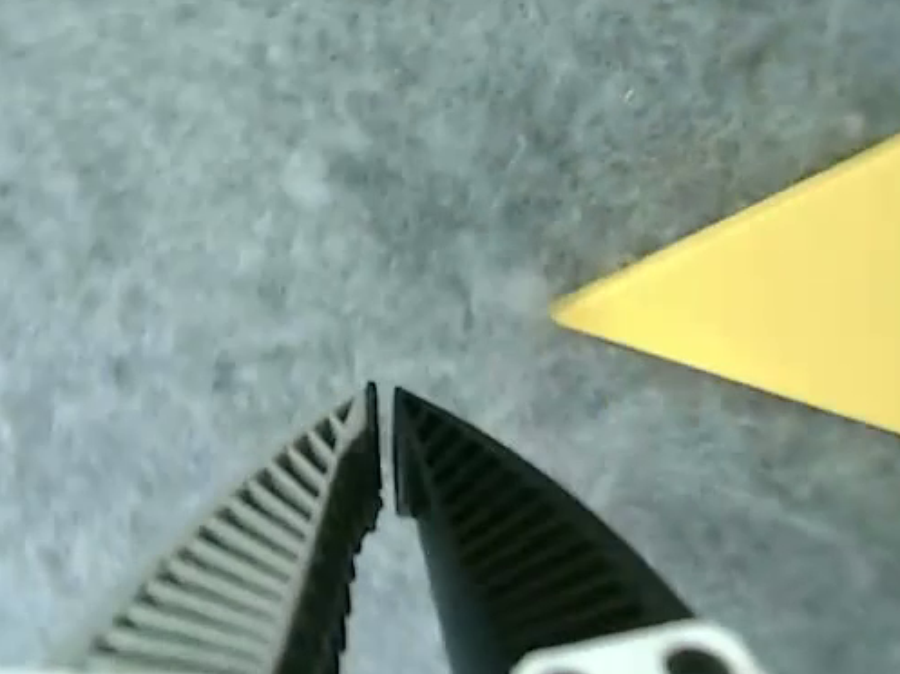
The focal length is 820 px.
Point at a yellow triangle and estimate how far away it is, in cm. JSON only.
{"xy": [839, 298], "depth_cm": 13.4}
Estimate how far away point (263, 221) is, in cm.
13.8
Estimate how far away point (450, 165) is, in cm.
13.4
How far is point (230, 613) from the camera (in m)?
0.08
